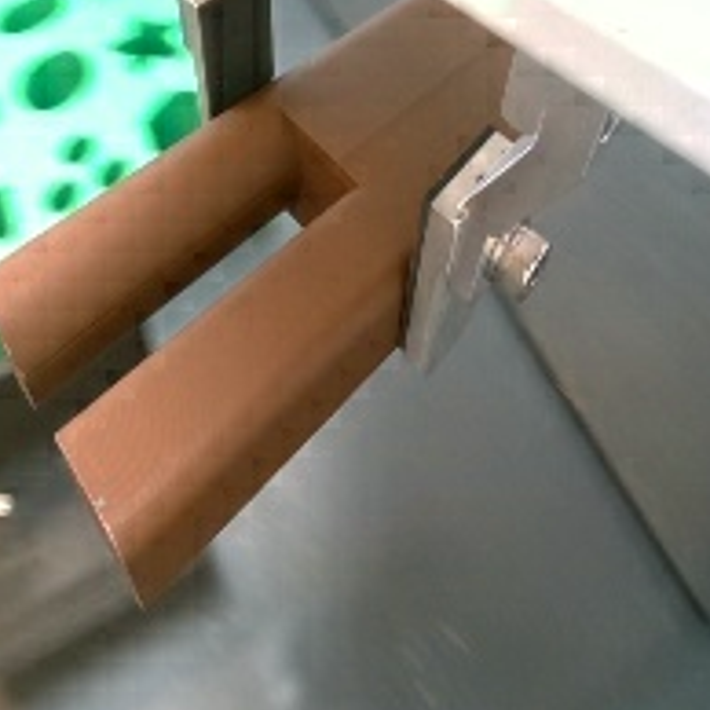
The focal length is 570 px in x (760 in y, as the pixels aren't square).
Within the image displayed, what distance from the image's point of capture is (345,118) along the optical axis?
0.474 ft

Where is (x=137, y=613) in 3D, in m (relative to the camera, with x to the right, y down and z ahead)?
(-0.109, 0.098, 0.279)

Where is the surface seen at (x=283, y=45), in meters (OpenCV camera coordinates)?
(-0.061, -0.197, 0.476)

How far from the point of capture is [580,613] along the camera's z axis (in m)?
0.29

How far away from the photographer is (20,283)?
0.381 feet

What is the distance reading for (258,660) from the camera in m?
0.27

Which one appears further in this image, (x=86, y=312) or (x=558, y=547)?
(x=558, y=547)

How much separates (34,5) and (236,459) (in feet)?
1.47

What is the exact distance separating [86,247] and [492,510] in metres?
0.24

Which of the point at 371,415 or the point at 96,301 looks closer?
the point at 96,301

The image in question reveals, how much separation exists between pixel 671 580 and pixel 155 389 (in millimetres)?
287

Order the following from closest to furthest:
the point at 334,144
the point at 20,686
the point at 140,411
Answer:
1. the point at 140,411
2. the point at 334,144
3. the point at 20,686

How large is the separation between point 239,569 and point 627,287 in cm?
23.3

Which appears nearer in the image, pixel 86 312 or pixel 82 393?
pixel 86 312

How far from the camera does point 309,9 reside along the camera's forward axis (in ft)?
1.64

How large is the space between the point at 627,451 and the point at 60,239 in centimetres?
28.8

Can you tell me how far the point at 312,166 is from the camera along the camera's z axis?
14.5 cm

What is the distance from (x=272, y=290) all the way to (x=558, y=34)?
66 mm

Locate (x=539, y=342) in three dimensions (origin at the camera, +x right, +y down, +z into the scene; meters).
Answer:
(0.108, -0.006, 0.348)

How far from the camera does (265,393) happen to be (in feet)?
0.36

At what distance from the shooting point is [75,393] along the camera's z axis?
300 millimetres

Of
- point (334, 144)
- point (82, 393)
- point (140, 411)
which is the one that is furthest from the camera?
point (82, 393)

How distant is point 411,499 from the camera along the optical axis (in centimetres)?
31.2
